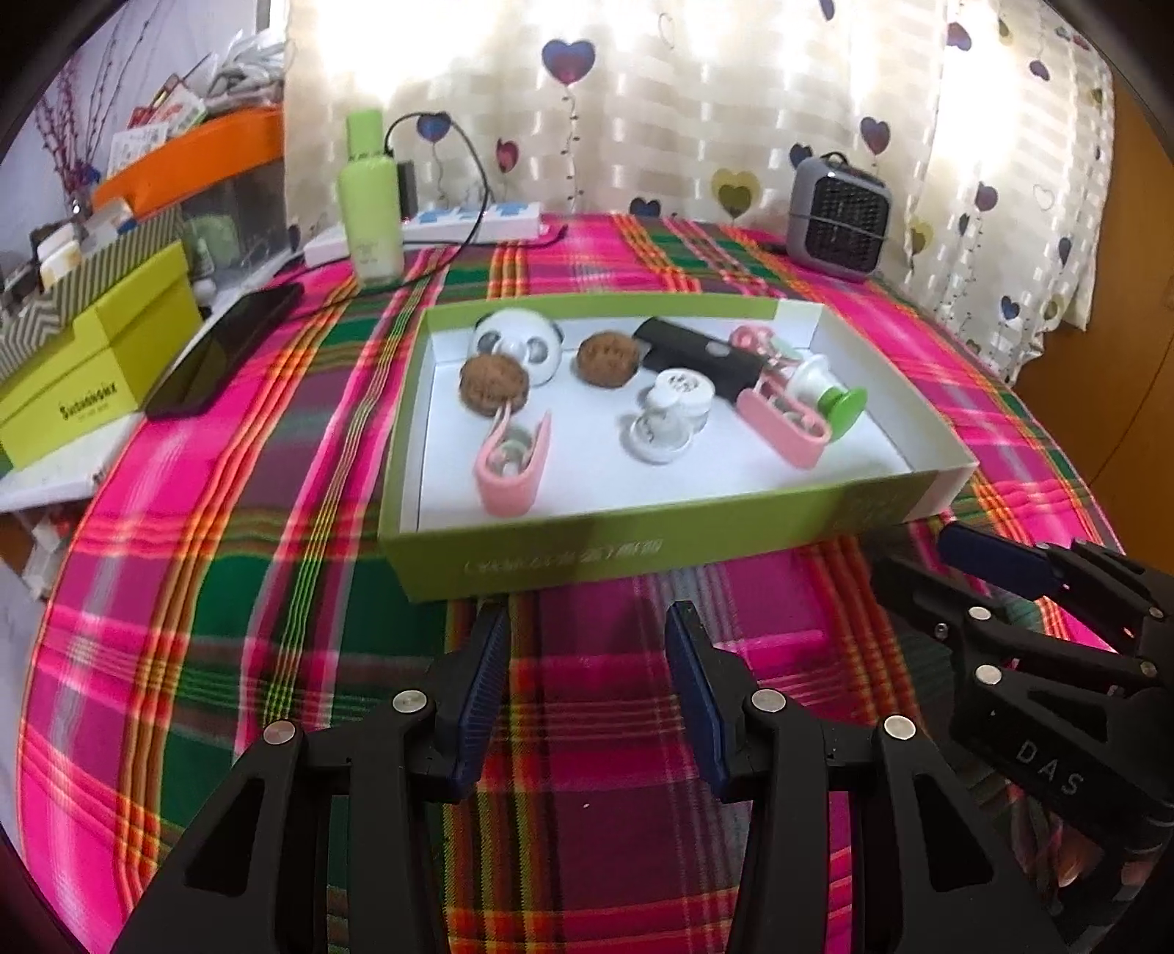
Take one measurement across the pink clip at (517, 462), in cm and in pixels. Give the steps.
Physical size ≈ 2.4 cm
Endpoints: (479, 452), (543, 469)
Size in pixels = √((543 - 479)² + (469 - 452)²) = 66 px
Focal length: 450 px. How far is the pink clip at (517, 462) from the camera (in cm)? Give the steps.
Distance = focal length · physical size / size in pixels = 450 · 2.4 / 66 = 16.4 cm
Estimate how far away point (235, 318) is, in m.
0.264
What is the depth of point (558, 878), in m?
0.087
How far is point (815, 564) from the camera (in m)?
0.156
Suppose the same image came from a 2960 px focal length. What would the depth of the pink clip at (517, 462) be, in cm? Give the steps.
Distance = focal length · physical size / size in pixels = 2960 · 2.4 / 66 = 107.6 cm
